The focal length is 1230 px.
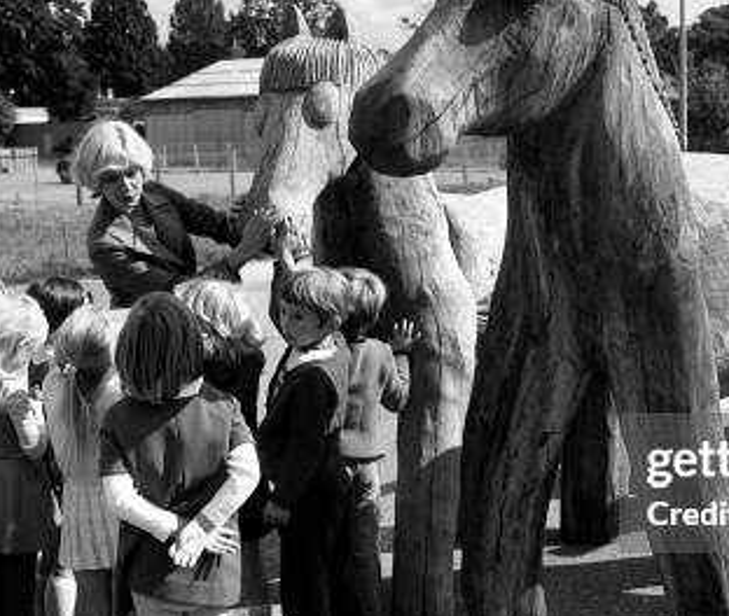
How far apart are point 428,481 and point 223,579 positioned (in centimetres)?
100

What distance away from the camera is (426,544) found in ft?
12.6

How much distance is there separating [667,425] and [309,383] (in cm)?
93

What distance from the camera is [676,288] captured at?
113 inches

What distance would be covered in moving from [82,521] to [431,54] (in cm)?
169

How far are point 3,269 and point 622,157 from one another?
1206cm

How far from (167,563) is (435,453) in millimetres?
1114

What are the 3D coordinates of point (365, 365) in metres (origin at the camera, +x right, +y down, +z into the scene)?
(0.01, 0.16, 3.50)

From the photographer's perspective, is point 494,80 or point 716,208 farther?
point 716,208

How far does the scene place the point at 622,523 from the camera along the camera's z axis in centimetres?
520

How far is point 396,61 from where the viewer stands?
8.59ft

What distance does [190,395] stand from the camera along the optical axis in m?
3.00

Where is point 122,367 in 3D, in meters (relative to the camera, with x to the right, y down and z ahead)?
(-0.56, 0.14, 2.96)

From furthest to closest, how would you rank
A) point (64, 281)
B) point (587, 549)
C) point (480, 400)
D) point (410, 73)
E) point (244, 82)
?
1. point (244, 82)
2. point (587, 549)
3. point (64, 281)
4. point (480, 400)
5. point (410, 73)

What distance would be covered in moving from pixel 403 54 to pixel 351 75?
1.27 m

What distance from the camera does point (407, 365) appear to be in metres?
3.85

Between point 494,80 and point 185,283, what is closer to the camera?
point 494,80

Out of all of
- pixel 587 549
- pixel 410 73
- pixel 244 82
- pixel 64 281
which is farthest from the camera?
pixel 244 82

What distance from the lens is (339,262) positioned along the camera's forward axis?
3.88 m

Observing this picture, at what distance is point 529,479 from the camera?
3.28m

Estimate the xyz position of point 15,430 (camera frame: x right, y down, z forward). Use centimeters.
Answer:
(-98, 35, 362)

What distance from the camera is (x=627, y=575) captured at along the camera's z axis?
4.57m

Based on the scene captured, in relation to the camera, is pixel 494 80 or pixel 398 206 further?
pixel 398 206
